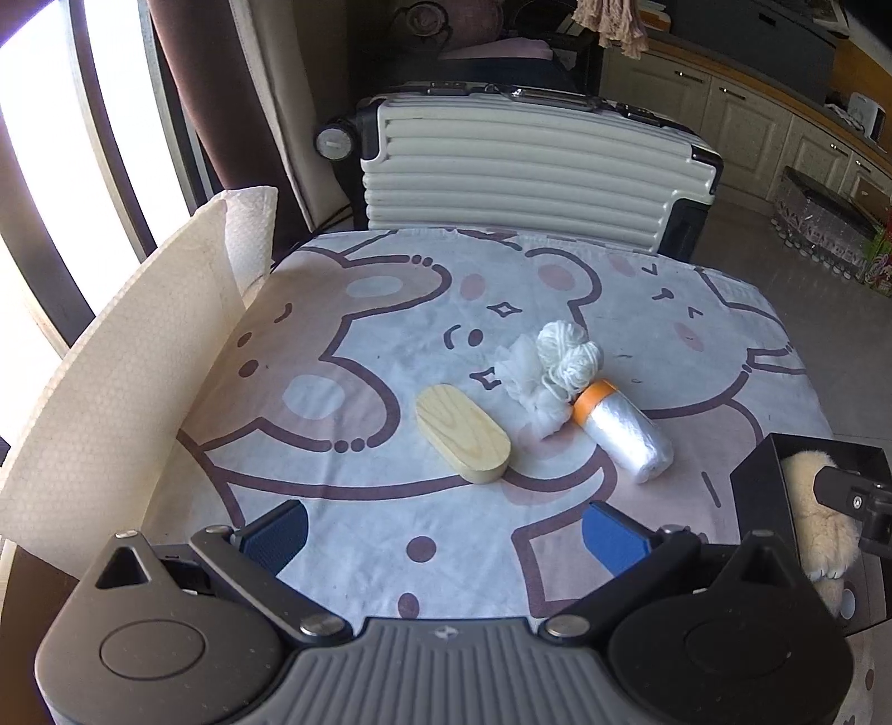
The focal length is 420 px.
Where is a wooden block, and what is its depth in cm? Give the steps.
Position in the image: (466, 436)
Endpoints: (441, 453), (484, 412)
Size in pixels = sqrt((484 - 441)^2 + (453 - 412)^2) = 59 px
Actual size: about 4.8 cm
Depth = focal length * actual size / size in pixels = 420 * 4.8 / 59 = 34.2 cm
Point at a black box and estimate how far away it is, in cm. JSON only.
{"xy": [757, 482], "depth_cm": 26.8}
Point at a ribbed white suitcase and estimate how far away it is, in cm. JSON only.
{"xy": [571, 164], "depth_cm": 43.9}
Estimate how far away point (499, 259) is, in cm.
49.2
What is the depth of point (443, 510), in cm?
30.7
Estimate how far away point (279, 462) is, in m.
0.336
